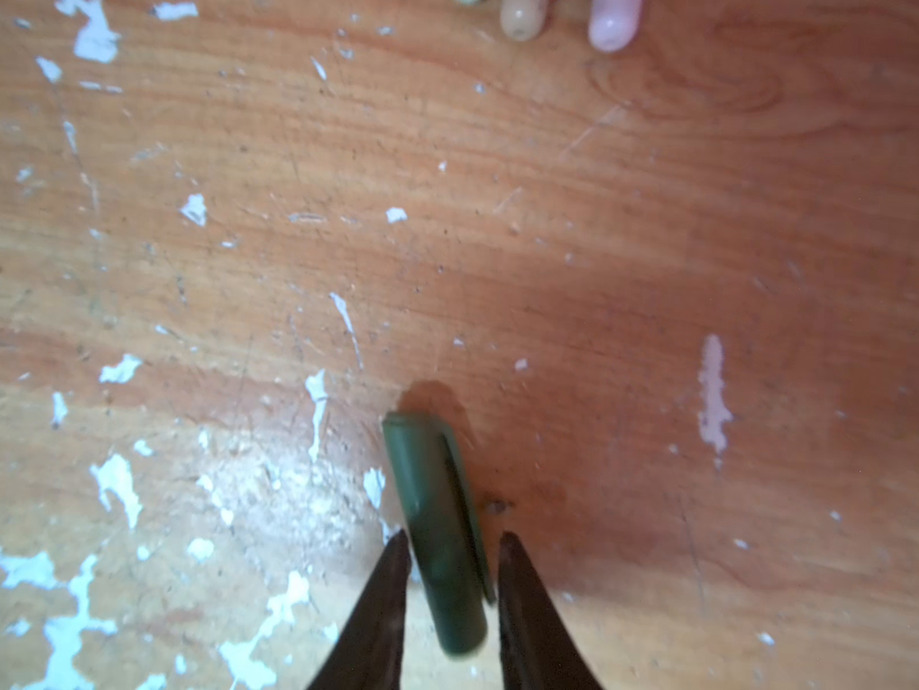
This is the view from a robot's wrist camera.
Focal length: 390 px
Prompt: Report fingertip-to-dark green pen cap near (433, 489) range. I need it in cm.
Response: approximately 1.5 centimetres

